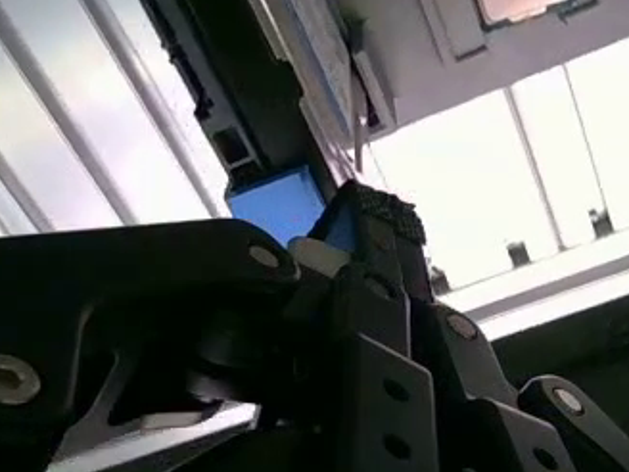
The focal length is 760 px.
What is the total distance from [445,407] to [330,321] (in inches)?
0.81

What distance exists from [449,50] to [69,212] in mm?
188

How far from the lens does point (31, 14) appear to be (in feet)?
1.029

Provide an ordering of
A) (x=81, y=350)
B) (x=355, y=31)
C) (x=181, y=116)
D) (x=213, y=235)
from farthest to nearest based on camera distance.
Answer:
(x=181, y=116) → (x=355, y=31) → (x=213, y=235) → (x=81, y=350)

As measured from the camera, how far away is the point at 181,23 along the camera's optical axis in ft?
0.519

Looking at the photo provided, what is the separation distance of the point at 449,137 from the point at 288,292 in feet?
0.780

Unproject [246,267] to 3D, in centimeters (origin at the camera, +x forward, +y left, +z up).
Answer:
(10.7, 1.0, -0.5)

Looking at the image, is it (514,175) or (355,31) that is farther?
(514,175)

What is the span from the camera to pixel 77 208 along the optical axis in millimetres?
358

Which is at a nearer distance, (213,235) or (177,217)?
(213,235)

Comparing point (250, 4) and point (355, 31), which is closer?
point (250, 4)

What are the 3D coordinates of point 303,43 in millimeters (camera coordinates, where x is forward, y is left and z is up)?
(186, 3, 46)

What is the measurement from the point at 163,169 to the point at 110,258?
0.256 metres

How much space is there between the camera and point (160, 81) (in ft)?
1.071

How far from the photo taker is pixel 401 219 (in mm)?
153

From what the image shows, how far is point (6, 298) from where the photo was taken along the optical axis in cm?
8.2

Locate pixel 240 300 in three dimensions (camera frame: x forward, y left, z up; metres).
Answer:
(0.106, 0.010, -0.009)

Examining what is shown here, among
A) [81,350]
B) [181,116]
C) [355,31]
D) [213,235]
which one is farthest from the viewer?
[181,116]

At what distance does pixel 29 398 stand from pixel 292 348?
44 millimetres

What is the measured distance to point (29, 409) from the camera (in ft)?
0.233

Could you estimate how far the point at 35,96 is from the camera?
13.05 inches

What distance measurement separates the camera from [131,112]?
1.095ft

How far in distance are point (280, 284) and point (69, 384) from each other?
39 millimetres
